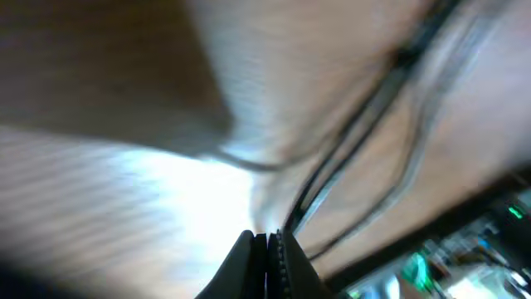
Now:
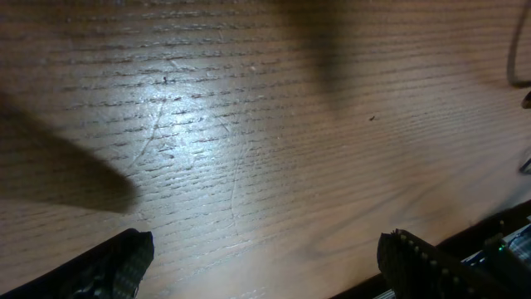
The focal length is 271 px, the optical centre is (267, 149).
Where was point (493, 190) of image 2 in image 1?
[504, 156]
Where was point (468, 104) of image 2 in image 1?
[369, 41]
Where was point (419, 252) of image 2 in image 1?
on the gripper
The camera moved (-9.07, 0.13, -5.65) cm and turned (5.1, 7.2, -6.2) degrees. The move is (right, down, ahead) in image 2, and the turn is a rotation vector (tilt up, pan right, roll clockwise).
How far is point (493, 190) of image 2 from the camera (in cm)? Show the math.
Match in image 1: (504, 156)
Lens distortion: small
Corrected for the turn = (504, 156) rotated by (-5.1, -7.2, 6.2) degrees = (448, 200)
Shift in x = 448 - 493 = -45 px
Pixels from centre = 448 - 267 = 181 px
Depth = (focal length * move right - pixels from centre * move ahead) / shift = (271 * (-9.07) - 181 * (-5.65)) / (-45) = (-2457.97 - (-1022.65)) / (-45) = -1435.32 / (-45) = 31.9 cm
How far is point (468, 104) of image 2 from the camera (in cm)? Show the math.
Match in image 1: (369, 41)
Lens distortion: small
Corrected for the turn = (369, 41) rotated by (-5.1, -7.2, 6.2) degrees = (338, 81)
Shift in x = 338 - 468 = -130 px
Pixels from centre = 338 - 267 = 71 px
Depth = (focal length * move right - pixels from centre * move ahead) / shift = (271 * (-9.07) - 71 * (-5.65)) / (-130) = (-2457.97 - (-401.15)) / (-130) = -2056.82 / (-130) = 15.8 cm
